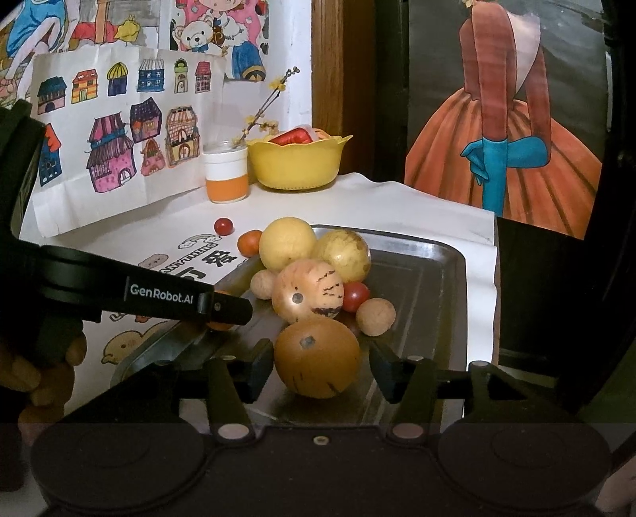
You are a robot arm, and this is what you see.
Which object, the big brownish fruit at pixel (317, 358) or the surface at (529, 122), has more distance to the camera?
The surface at (529, 122)
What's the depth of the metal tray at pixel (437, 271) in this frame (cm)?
28.3 centimeters
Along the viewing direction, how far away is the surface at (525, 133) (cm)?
57.8 centimeters
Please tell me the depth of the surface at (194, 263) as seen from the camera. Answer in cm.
30.5 centimeters
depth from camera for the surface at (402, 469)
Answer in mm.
44 millimeters
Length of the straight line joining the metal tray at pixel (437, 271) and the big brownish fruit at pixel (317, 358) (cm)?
20.3 centimeters
